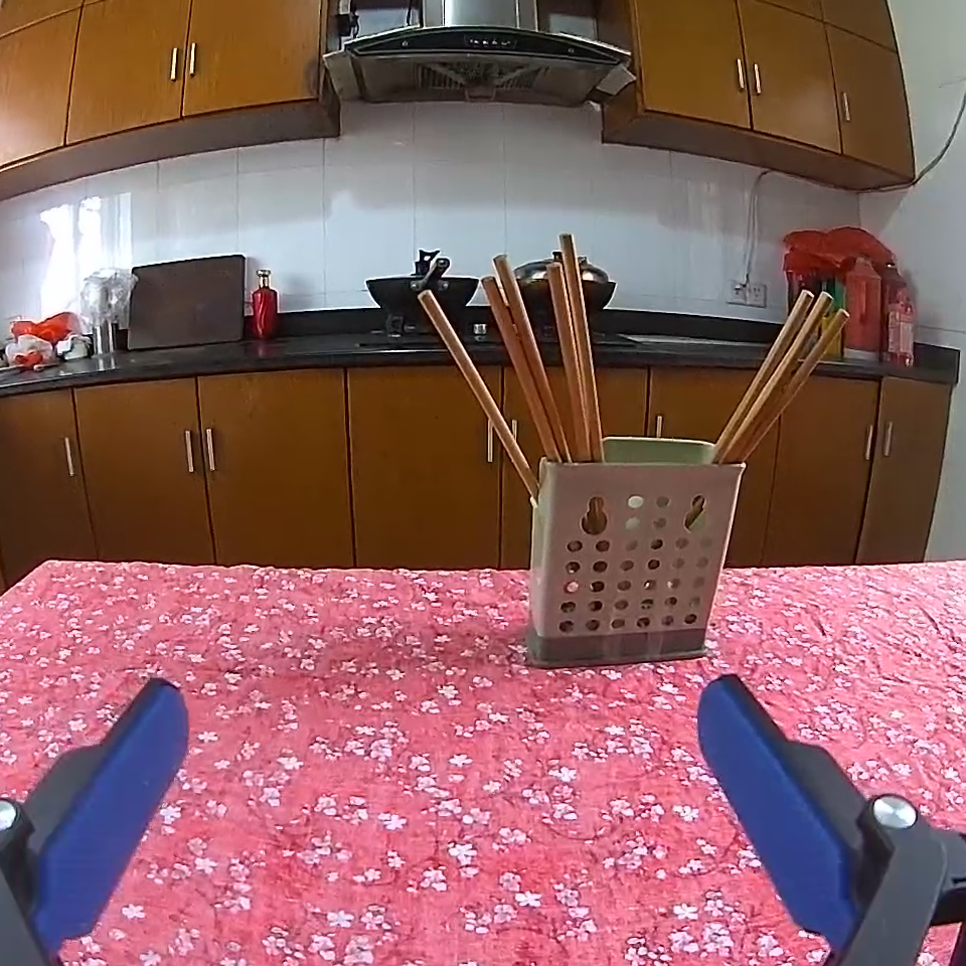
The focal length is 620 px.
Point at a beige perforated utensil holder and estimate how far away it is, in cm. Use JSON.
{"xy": [629, 540], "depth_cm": 35.8}
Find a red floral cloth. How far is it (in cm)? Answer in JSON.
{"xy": [434, 890], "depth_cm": 22.0}
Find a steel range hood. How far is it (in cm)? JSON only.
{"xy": [478, 45], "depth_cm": 124.3}
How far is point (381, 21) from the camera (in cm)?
152.5
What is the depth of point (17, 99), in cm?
122.3
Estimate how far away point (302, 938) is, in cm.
19.2
